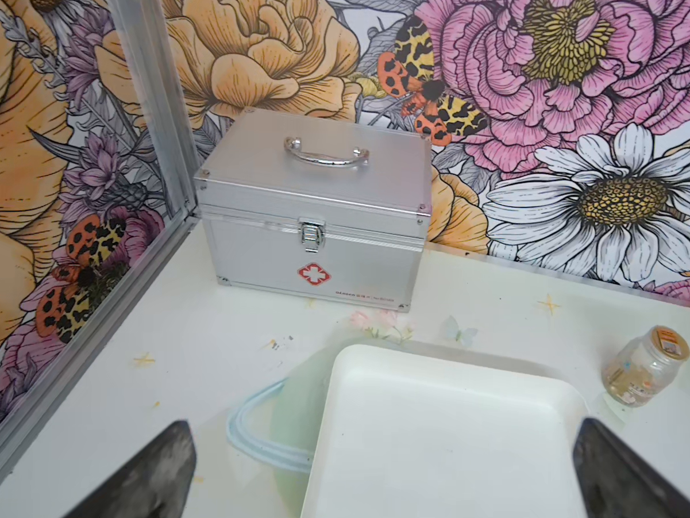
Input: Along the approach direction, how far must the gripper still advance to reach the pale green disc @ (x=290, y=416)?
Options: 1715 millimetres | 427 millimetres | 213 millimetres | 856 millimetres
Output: 213 millimetres
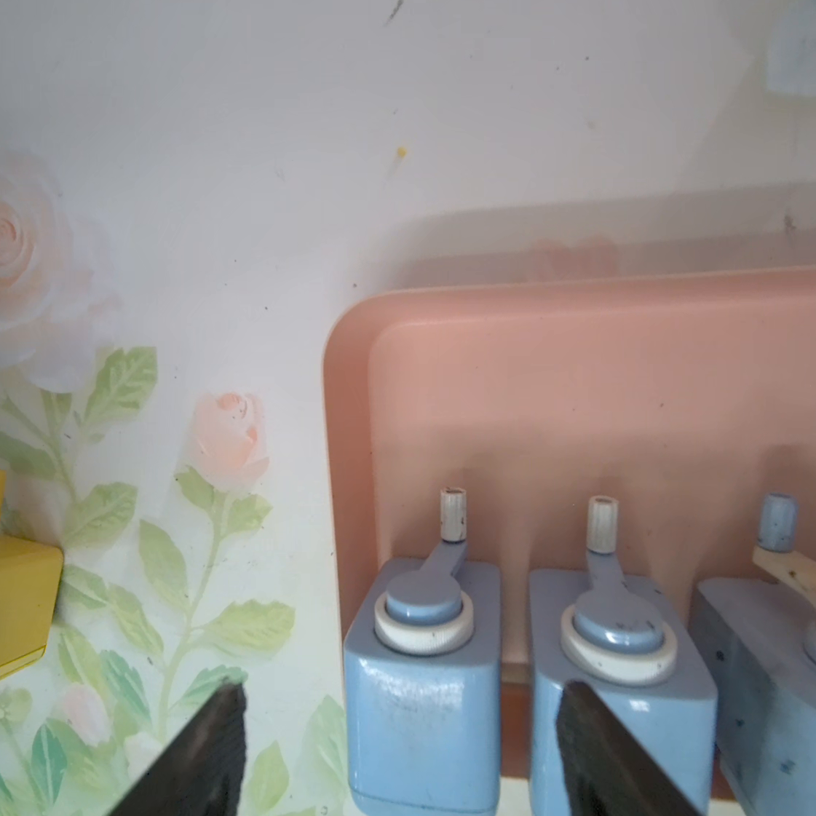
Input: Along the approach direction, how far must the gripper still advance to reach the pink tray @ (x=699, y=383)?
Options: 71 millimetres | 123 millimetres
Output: 123 millimetres
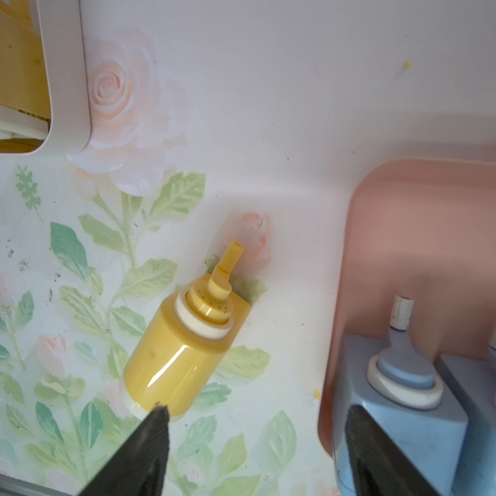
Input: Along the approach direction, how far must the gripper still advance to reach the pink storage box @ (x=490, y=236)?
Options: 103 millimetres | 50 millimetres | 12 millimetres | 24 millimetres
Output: 103 millimetres
